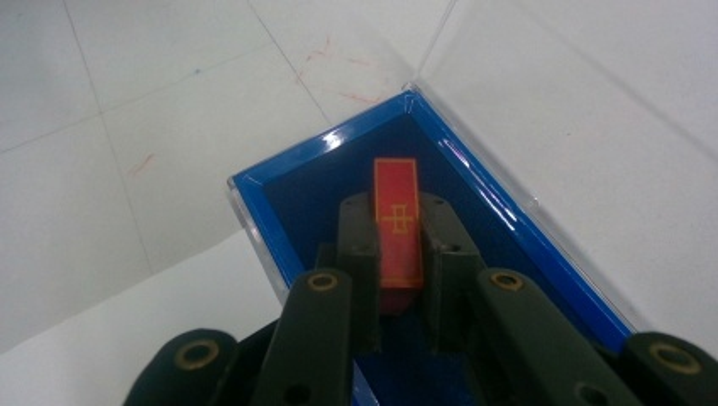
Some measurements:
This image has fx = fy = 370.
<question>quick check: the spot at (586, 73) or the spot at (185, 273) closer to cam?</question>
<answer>The spot at (185, 273).</answer>
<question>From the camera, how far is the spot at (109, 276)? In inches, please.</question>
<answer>Approx. 5.5 in.</answer>
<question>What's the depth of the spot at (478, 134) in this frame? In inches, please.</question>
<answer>Approx. 6.4 in.</answer>
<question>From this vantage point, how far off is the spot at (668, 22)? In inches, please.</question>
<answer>Approx. 7.5 in.</answer>
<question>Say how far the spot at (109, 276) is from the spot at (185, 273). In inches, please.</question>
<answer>Approx. 1.2 in.</answer>
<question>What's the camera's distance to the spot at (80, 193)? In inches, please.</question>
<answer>Approx. 6.2 in.</answer>
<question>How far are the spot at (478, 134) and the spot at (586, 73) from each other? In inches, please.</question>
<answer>Approx. 2.6 in.</answer>
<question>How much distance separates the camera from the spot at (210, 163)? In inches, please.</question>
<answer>Approx. 6.3 in.</answer>
